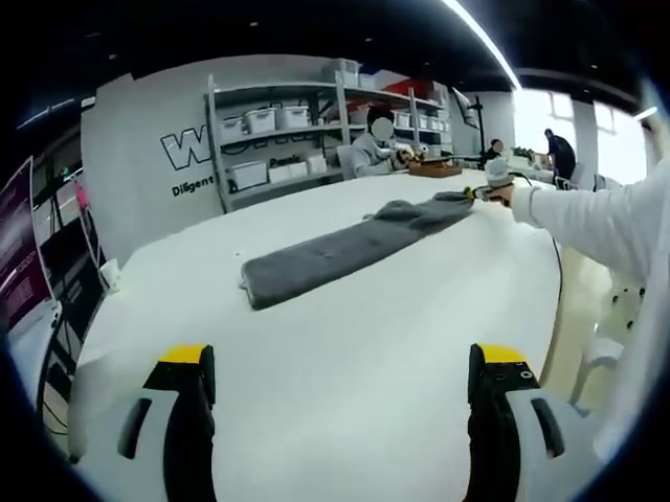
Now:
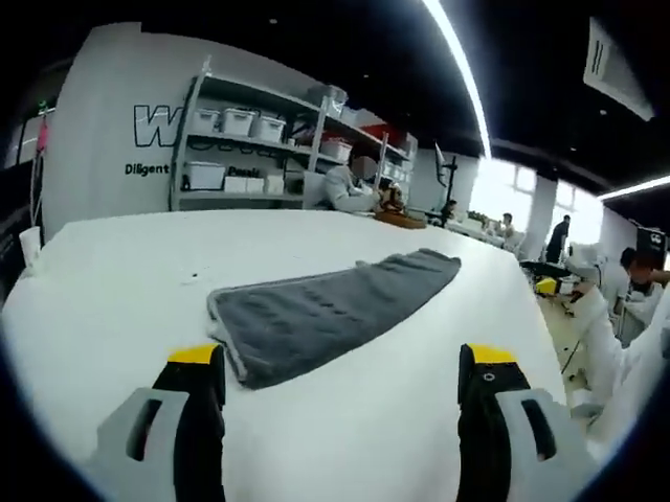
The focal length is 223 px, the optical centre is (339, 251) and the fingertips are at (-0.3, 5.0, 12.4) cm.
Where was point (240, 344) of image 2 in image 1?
[254, 287]
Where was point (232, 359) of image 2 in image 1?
[249, 297]
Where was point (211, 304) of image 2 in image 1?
[243, 269]
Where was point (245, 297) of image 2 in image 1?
[265, 260]
